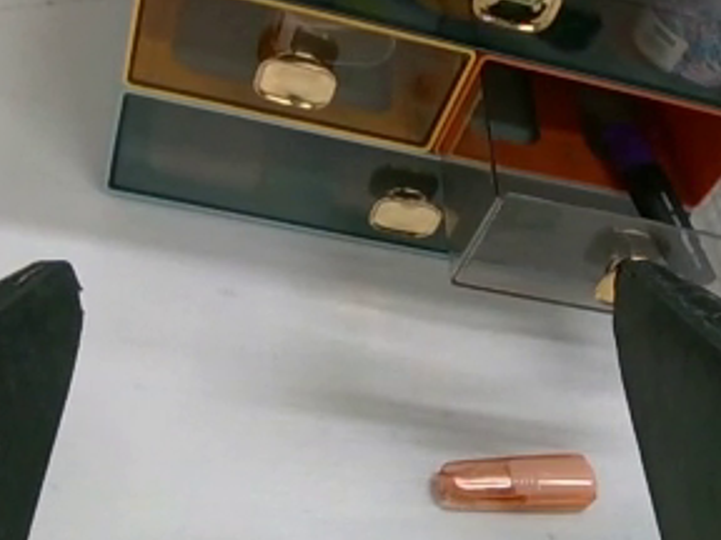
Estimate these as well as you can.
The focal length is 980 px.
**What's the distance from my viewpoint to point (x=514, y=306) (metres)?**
The camera sees point (x=514, y=306) at a depth of 0.584 m.

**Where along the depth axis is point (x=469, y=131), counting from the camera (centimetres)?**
Point (x=469, y=131) sits 53.5 cm from the camera.

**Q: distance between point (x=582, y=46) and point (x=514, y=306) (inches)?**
The vector from point (x=582, y=46) to point (x=514, y=306) has a length of 6.9 in.

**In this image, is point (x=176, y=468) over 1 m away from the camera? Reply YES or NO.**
NO

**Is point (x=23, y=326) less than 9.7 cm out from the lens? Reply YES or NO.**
NO

